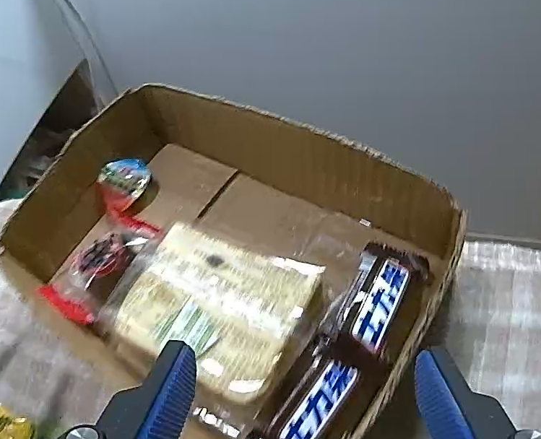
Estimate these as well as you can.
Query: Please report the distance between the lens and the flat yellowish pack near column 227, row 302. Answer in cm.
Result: I'd say 22.6 centimeters.
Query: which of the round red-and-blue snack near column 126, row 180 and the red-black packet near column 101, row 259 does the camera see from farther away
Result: My answer is the round red-and-blue snack.
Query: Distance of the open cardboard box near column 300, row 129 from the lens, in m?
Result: Roughly 0.254 meters.
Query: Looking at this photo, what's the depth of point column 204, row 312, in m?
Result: It's about 0.228 meters away.
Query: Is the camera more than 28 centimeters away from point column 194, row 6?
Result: yes
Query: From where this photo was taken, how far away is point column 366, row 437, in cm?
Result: Around 20.9 centimeters.
